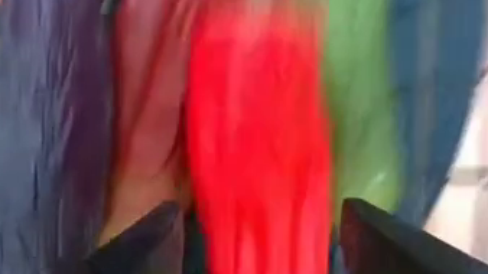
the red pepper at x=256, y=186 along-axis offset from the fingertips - 6 mm
